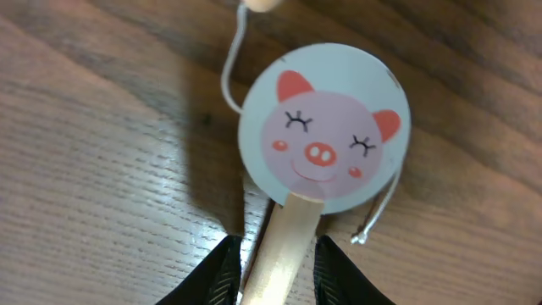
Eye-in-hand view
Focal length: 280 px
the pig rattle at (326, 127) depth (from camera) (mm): 80
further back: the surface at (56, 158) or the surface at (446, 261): surface at (446, 261)
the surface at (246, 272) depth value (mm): 107
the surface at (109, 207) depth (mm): 95
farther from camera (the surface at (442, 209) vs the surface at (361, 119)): surface at (442, 209)
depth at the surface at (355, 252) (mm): 107
